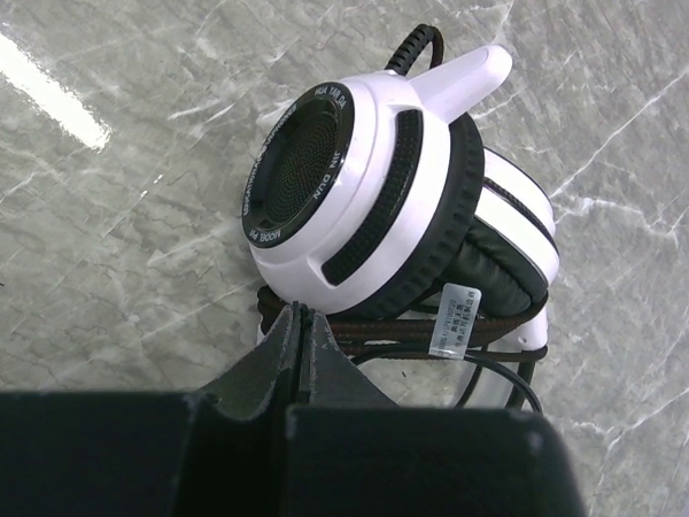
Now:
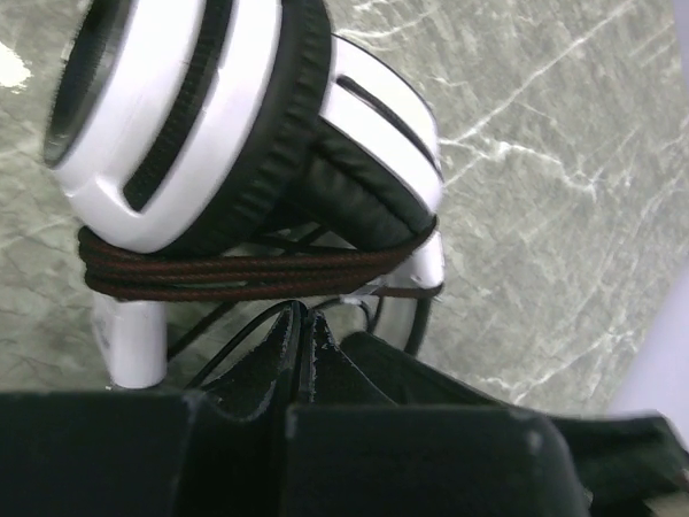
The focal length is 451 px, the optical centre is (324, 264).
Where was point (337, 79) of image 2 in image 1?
[484, 180]
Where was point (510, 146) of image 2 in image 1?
[593, 201]
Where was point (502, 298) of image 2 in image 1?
[592, 343]
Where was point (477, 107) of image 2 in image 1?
[562, 169]
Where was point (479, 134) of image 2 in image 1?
[564, 193]
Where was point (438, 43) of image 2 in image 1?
[526, 117]
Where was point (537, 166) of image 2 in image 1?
[619, 217]
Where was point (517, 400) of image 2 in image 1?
[610, 444]
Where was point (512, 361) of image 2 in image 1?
[604, 405]
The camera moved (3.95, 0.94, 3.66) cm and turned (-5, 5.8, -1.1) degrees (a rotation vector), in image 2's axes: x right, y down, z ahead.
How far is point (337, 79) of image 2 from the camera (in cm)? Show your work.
Match in image 1: (484, 180)
Lens distortion: small
Corrected for the turn = (484, 180) rotated by (5, -5.8, 1.1) degrees = (439, 144)
Disparity in x = 439 - 337 = 102 px
Pixels from centre = 439 - 324 = 115 px
Depth = (focal length * move right - pixels from centre * move ahead) / disparity = (451 * 3.95 - 115 * 3.66) / 102 = (1781.45 - 420.9) / 102 = 1360.55 / 102 = 13.3 cm
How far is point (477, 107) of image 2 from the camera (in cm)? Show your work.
Match in image 1: (562, 169)
Lens distortion: small
Corrected for the turn = (562, 169) rotated by (5, -5.8, 1.1) degrees = (513, 137)
Disparity in x = 513 - 477 = 36 px
Pixels from centre = 513 - 324 = 189 px
Depth = (focal length * move right - pixels from centre * move ahead) / disparity = (451 * 3.95 - 189 * 3.66) / 36 = (1781.45 - 691.74) / 36 = 1089.71 / 36 = 30.3 cm
